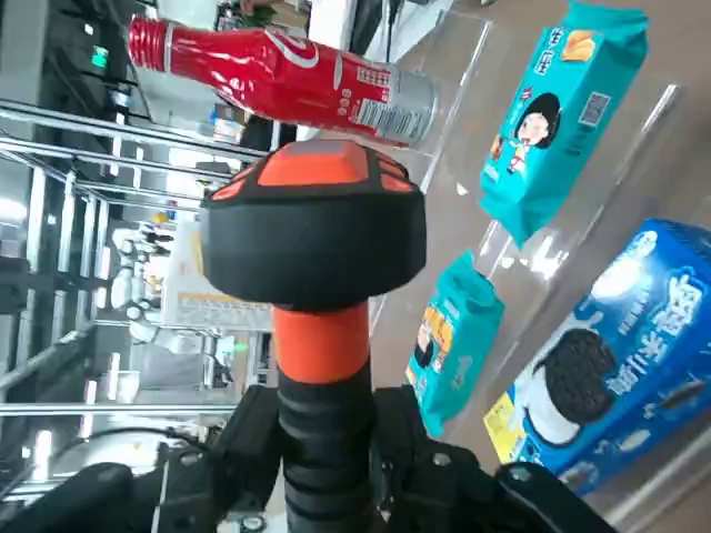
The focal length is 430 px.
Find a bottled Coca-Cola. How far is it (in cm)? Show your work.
Position in the image: (279, 76)
Edge pixels: (129, 31), (432, 122)
Size in the image = √((432 − 129)² + (122 − 31)²) = 316 px
Real size ≈ 18.5 cm
Distance = focal length × real size / size in the image = 430 × 18.5 / 316 = 25.2 cm
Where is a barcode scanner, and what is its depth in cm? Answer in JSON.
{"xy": [317, 289], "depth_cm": 8.9}
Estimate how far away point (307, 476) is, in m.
0.118
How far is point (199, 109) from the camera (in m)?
5.395
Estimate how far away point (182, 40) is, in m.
0.242
